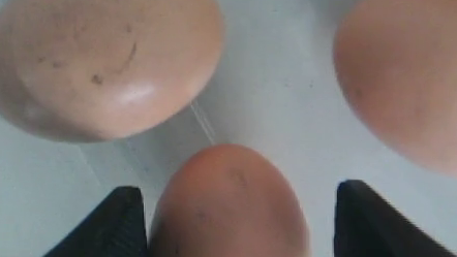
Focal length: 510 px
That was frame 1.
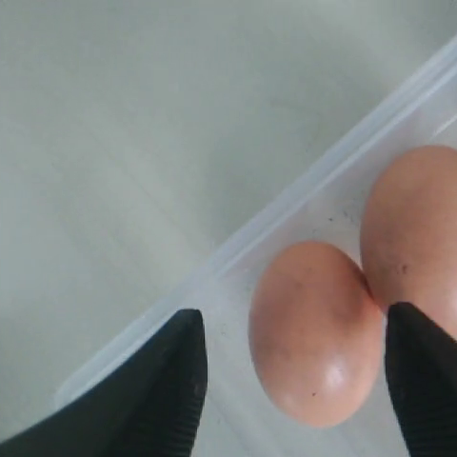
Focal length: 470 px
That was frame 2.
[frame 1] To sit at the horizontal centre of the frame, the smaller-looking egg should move left.
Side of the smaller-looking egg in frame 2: right.
